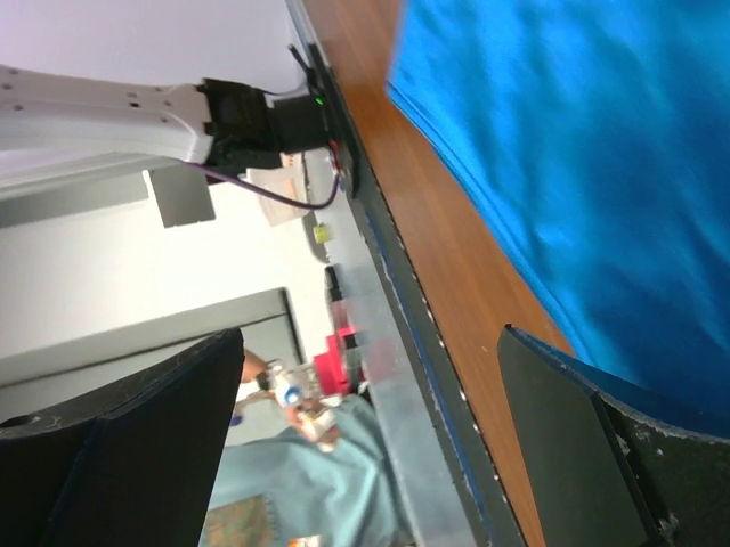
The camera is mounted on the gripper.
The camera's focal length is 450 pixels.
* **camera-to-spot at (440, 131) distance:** 22 centimeters
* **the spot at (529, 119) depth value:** 16 centimeters
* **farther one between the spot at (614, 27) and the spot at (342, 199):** The spot at (342, 199)
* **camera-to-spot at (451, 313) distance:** 31 centimeters
